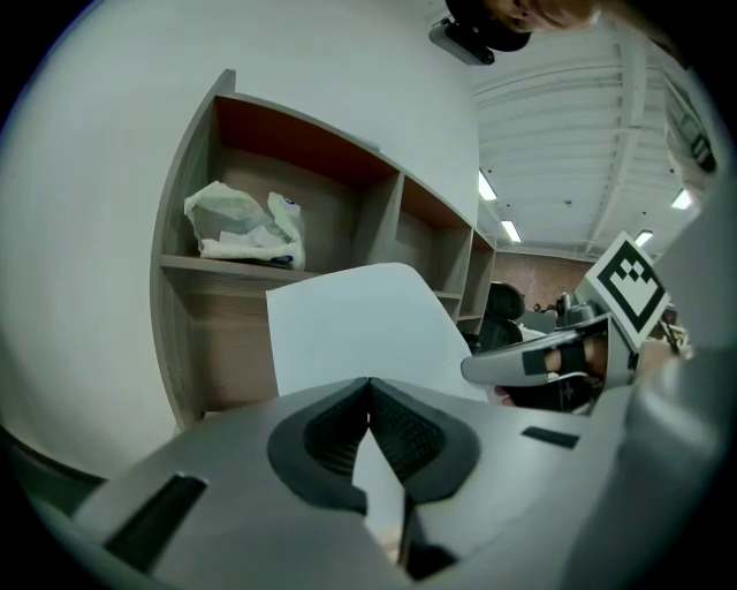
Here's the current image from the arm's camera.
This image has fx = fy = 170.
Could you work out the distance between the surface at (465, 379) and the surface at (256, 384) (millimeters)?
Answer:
390 mm
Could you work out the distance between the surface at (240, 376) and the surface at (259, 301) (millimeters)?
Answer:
167 mm
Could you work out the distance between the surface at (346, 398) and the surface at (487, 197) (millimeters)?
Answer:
2839 mm
